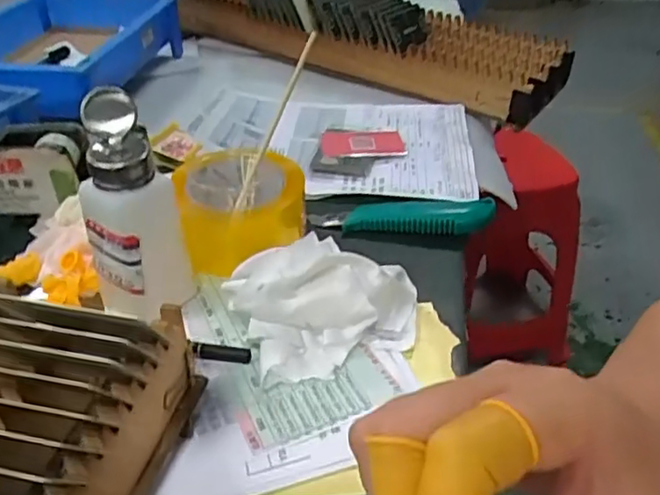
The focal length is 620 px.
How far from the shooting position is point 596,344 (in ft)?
4.725

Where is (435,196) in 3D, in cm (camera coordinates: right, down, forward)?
(9.8, -4.8, 57.4)

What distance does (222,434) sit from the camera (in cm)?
36.7

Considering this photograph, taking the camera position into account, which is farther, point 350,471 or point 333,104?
point 333,104

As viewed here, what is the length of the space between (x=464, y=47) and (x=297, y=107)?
0.733 ft

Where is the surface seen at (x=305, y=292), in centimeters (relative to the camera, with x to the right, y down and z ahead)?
(-1.6, 3.0, 41.4)

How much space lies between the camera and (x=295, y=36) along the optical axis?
72.3cm

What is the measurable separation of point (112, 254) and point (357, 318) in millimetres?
169

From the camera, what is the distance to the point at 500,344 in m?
1.248

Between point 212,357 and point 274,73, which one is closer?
point 212,357

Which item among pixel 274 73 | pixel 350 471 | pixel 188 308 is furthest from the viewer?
pixel 274 73

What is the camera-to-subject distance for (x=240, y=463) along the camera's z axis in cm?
34.9

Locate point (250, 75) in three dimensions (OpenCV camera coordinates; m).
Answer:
(-0.101, -0.218, 0.784)

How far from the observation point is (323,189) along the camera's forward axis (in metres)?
0.585

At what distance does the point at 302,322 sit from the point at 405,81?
1.436 feet

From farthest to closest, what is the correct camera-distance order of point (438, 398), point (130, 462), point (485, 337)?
1. point (485, 337)
2. point (130, 462)
3. point (438, 398)

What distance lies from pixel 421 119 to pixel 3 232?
43.4cm

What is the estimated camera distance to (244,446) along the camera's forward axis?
358 millimetres

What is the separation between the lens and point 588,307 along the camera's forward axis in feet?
4.964

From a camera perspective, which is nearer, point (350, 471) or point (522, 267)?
point (350, 471)

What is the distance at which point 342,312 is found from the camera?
420 millimetres

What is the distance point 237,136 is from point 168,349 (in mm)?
314

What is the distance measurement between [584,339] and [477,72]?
3.203ft
